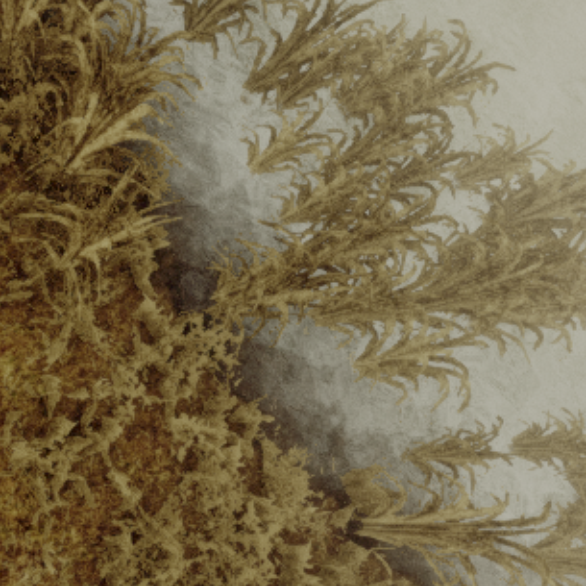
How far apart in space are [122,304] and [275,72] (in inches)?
102

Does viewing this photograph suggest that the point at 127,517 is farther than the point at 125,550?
Yes

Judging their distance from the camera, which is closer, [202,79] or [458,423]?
[202,79]

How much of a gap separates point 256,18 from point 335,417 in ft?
14.1

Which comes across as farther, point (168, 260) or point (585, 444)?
point (585, 444)

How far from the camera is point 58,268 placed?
15.2ft

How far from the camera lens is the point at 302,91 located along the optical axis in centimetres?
593

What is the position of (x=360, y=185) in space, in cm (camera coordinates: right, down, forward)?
(53, -91, 501)

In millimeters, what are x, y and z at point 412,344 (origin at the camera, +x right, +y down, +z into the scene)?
(1001, 395, 5600)

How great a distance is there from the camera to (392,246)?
5.32m

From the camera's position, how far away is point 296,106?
600 centimetres

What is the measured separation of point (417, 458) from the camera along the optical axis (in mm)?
6236

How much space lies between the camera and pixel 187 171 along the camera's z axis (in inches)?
219

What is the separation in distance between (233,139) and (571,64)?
727 centimetres

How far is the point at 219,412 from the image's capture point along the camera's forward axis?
16.3ft

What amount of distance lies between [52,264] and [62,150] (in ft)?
2.82

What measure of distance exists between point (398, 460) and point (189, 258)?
284 cm

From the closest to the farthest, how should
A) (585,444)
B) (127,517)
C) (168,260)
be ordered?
(127,517)
(168,260)
(585,444)

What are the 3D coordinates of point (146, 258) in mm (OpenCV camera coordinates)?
(-1182, -301, 4847)

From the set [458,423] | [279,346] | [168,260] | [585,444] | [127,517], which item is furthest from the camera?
[458,423]

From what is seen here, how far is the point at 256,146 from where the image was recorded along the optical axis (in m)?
5.58

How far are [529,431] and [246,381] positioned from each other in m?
3.16

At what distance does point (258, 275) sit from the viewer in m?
4.87
